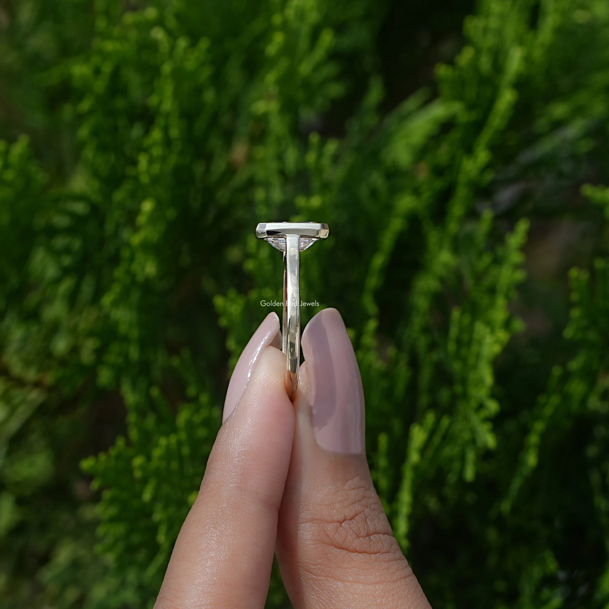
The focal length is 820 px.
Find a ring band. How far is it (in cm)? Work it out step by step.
Position in the image: (291, 284)
Edges: (291, 222), (291, 398)
Size in the image = 398 - 222 = 176 px
Real size ≈ 2.2 cm
Depth = focal length × real size / size in the image = 820 × 2.2 / 176 = 10.3 cm
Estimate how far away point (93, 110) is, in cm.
13.8
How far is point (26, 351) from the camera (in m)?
0.145
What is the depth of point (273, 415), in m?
0.103
